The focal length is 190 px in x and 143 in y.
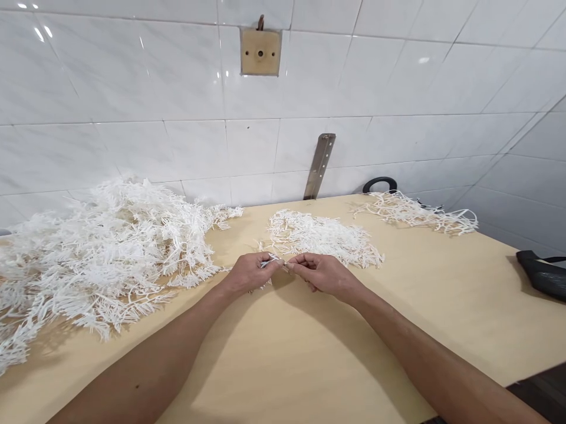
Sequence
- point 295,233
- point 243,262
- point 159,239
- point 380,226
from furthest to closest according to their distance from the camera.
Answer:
point 380,226 > point 295,233 > point 159,239 > point 243,262

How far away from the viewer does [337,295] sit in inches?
12.72

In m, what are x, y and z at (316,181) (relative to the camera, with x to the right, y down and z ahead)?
(0.110, -0.144, 0.707)

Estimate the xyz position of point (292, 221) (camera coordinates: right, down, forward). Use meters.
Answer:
(0.024, 0.038, 0.589)

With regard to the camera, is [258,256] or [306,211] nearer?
[258,256]

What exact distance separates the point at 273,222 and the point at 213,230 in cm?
18.4

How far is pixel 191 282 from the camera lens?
35.1 centimetres

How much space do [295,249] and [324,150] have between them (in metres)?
0.422

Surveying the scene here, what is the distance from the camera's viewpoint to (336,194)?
0.814 meters

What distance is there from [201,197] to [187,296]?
1.238 ft

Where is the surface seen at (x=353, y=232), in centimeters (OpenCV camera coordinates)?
(18.6, 7.5, 56.9)

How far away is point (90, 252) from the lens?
295 mm

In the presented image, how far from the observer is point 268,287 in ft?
1.260

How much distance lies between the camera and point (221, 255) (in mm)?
434

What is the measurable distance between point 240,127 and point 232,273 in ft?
1.548

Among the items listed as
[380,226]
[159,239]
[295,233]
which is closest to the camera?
[159,239]

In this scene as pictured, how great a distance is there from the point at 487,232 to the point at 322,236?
5.638 feet

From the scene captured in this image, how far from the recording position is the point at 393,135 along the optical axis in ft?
2.448

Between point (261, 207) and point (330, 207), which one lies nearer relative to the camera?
point (261, 207)

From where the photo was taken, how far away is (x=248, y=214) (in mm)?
602

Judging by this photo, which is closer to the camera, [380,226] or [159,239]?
[159,239]

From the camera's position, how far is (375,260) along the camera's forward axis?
0.498 m

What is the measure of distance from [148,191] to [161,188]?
71mm
